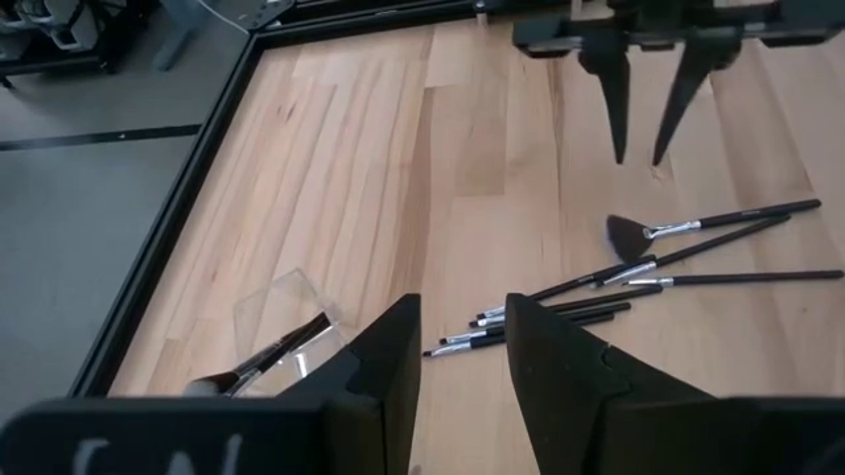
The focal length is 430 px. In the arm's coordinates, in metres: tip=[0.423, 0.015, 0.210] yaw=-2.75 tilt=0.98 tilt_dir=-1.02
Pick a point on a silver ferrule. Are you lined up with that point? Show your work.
Silver ferrule: at (658, 231)
Where the gripper would land, going straight down: (519, 453)
Error right in the picture ≈ 0.126 m
Error up in the picture ≈ 0.148 m
Picture right, in the arm's axes = (cos(yaw), sin(yaw)) = (cos(-2.75), sin(-2.75)) = (-0.924, -0.382)
Picture up, in the arm's axes = (-sin(yaw), cos(yaw)) = (0.382, -0.924)
Move = error right · picture right + error up · picture up = 0.126 · (-0.924, -0.382) + 0.148 · (0.382, -0.924) = (-0.060, -0.185) m
Goal = tip + move = (0.423, 0.015) + (-0.060, -0.185) = (0.363, -0.170) m
Distance to move = √((-0.060)² + (-0.185)²) = 0.194 m
Lined up (within 0.02 m)? 0.194 ≥ 0.02, so no
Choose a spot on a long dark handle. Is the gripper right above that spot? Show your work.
Long dark handle: at (749, 215)
Where the gripper would land, going straight down: (519, 453)
Error right in the picture ≈ 0.191 m
Error up in the picture ≈ 0.151 m
Picture right, in the arm's axes = (cos(yaw), sin(yaw)) = (cos(-2.75), sin(-2.75)) = (-0.924, -0.382)
Picture up, in the arm's axes = (-sin(yaw), cos(yaw)) = (0.382, -0.924)
Move = error right · picture right + error up · picture up = 0.191 · (-0.924, -0.382) + 0.151 · (0.382, -0.924) = (-0.119, -0.212) m
Goal = tip + move = (0.423, 0.015) + (-0.119, -0.212) = (0.304, -0.197) m
Distance to move = √((-0.119)² + (-0.212)²) = 0.243 m
Lined up (within 0.02 m)? 0.243 ≥ 0.02, so no
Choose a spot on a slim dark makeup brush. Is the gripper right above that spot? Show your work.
Slim dark makeup brush: at (631, 236)
Where the gripper would land, going straight down: (519, 453)
Error right in the picture ≈ 0.107 m
Error up in the picture ≈ 0.147 m
Picture right, in the arm's axes = (cos(yaw), sin(yaw)) = (cos(-2.75), sin(-2.75)) = (-0.924, -0.382)
Picture up, in the arm's axes = (-sin(yaw), cos(yaw)) = (0.382, -0.924)
Move = error right · picture right + error up · picture up = 0.107 · (-0.924, -0.382) + 0.147 · (0.382, -0.924) = (-0.043, -0.177) m
Goal = tip + move = (0.423, 0.015) + (-0.043, -0.177) = (0.380, -0.162) m
Distance to move = √((-0.043)² + (-0.177)²) = 0.182 m
Lined up (within 0.02 m)? 0.182 ≥ 0.02, so no
